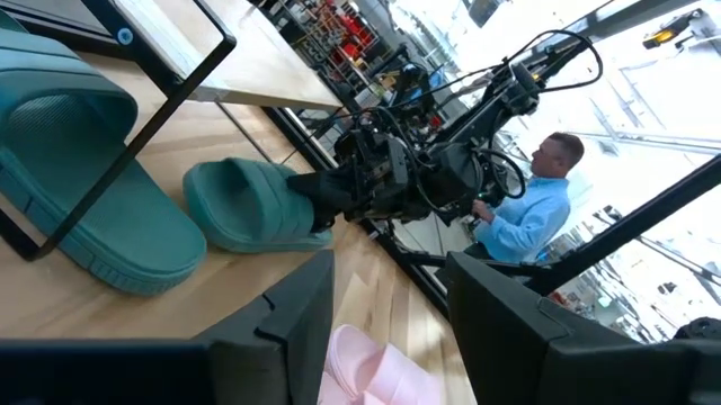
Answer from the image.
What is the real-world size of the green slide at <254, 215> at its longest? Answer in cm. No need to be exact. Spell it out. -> twelve centimetres
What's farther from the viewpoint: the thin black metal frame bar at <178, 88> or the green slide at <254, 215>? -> the green slide
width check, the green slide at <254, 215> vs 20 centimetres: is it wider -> no
